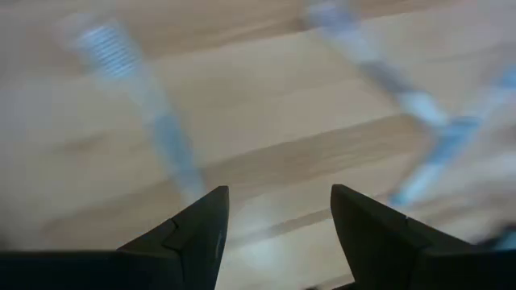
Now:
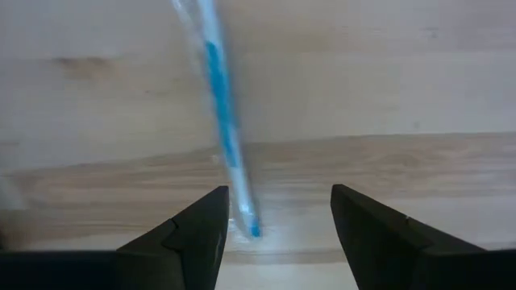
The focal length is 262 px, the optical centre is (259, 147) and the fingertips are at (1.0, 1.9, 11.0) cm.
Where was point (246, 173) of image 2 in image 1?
[204, 185]
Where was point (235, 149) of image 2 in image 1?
[191, 172]
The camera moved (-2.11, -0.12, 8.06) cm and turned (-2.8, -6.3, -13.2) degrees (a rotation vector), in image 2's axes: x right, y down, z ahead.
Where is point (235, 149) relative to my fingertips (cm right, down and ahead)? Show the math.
In image 1: (191, 172)
Lens distortion: small, but the shift is too small to rely on once the turn is undone
Estimated depth ≈ 14.3 cm
Right of the camera = (x − centre x) × depth ÷ focal length = (235 − 259) × 14.3 ÷ 262 = -1.3 cm
Down from the camera = (y − centre y) × depth ÷ focal length = (149 − 147) × 14.3 ÷ 262 = 0.1 cm
Offset = (right, down, depth) − fingertips = (-1.3, 0.1, 14.3) − (1.0, 1.9, 11.0) = (-2.3, -1.8, 3.3) cm
If I closed now, would that point be between the fingertips? no
